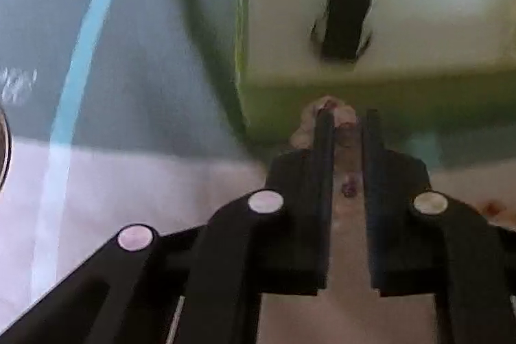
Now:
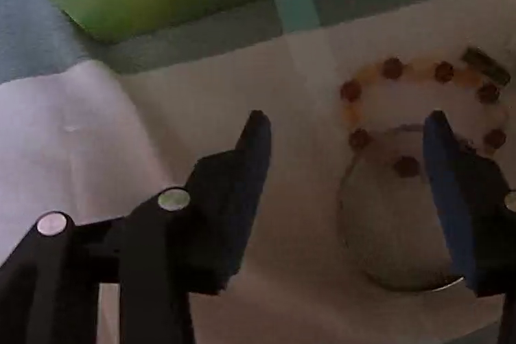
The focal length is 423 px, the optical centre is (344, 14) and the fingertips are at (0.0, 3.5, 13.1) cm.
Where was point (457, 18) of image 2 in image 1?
out of view
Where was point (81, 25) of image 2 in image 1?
[247, 128]
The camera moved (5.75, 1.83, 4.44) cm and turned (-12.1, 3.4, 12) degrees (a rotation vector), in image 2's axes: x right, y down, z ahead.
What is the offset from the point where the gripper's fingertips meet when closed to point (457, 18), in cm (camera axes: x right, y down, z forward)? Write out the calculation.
In image 1: out of view, so can't triangulate
Depth by eye ≈ 17.1 cm
Right of the camera = (x - centre x) * depth / focal length = (457 - 344) * 17.1 / 423 = 4.6 cm
Down from the camera = (y - centre y) * depth / focal length = (18 - 14) * 17.1 / 423 = 0.2 cm
Offset = (right, down, depth) - fingertips = (4.6, 0.2, 17.1) - (0.0, 3.5, 13.1) = (4.6, -3.3, 4.0) cm
Between the fingers? no
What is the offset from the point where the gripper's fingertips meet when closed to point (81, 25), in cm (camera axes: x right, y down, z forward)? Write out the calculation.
In image 1: (247, 128)
Lens distortion: too large to triangulate
Depth by eye ≈ 14.1 cm
Right of the camera ≈ -10.2 cm
Down from the camera ≈ 0.4 cm
Offset = (right, down, depth) - fingertips = (-10.2, 0.4, 14.1) - (0.0, 3.5, 13.1) = (-10.2, -3.1, 1.0) cm
Between the fingers? no
